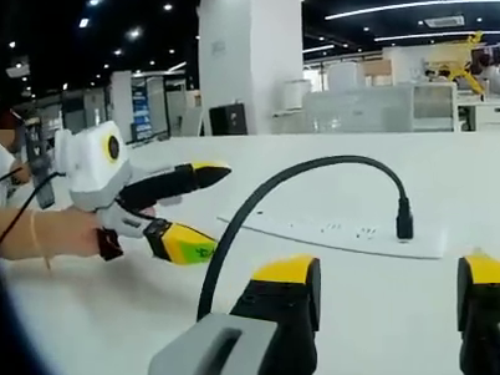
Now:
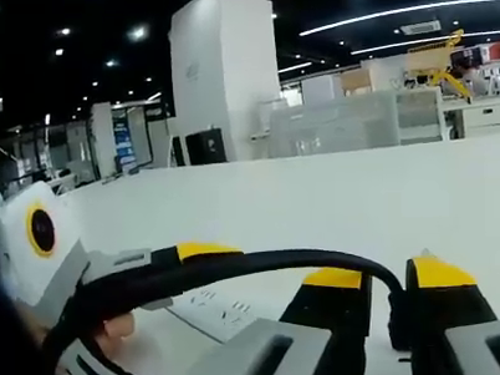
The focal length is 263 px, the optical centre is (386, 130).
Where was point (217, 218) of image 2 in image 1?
[264, 174]
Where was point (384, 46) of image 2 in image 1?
[407, 36]
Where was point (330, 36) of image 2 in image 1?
[355, 22]
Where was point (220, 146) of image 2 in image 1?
[242, 120]
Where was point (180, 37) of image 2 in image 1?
[209, 14]
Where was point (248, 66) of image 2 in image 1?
[274, 46]
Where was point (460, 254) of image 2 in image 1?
[441, 200]
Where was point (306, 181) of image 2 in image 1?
[334, 152]
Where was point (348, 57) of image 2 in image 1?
[371, 43]
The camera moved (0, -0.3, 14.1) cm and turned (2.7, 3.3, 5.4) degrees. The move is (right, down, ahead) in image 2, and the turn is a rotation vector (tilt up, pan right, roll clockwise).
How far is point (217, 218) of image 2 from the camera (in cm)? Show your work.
In image 1: (264, 174)
Lens distortion: too large to triangulate
Estimated depth ≈ 34.3 cm
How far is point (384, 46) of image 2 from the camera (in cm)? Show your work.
In image 1: (407, 36)
Lens distortion: small
Corrected for the turn = (407, 36) rotated by (-2.7, -3.3, -5.4) degrees = (383, 49)
Disparity in y = 49 - 46 = 3 px, too small to triangulate
Estimated depth ≈ 513.3 cm
